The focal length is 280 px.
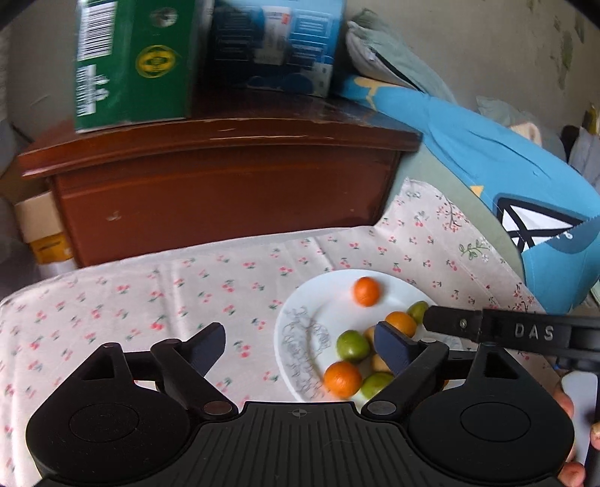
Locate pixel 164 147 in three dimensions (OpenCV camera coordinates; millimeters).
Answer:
(-125, -102, 221)

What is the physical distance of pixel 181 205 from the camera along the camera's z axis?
11.26 inches

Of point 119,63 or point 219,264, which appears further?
point 219,264

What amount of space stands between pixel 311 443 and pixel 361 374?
0.598ft

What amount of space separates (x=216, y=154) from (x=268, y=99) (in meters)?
0.15

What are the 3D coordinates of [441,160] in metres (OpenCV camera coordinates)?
(0.190, -0.132, 0.326)

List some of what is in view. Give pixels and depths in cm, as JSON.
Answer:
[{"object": "orange", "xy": [366, 291], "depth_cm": 29.8}, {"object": "blue carton", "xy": [274, 41], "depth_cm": 37.9}, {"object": "green carton", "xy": [135, 64], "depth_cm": 16.2}, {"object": "blue shark cushion", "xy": [525, 210], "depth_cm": 23.1}, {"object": "brown wooden cabinet", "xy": [225, 187], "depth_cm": 29.5}, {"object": "white plate", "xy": [319, 300], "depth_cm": 29.7}]

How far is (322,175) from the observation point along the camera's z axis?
341 millimetres

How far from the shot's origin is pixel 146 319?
248 millimetres

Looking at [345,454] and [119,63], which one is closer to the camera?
[345,454]

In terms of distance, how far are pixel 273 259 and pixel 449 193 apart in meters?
0.25

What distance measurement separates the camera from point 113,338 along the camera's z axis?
222 mm

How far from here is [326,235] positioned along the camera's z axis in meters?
0.39

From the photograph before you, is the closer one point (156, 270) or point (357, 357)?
point (357, 357)

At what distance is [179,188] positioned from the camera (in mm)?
270

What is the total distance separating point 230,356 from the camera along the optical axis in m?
0.24

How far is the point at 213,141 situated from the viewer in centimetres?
23.9

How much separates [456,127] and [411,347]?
0.32 meters
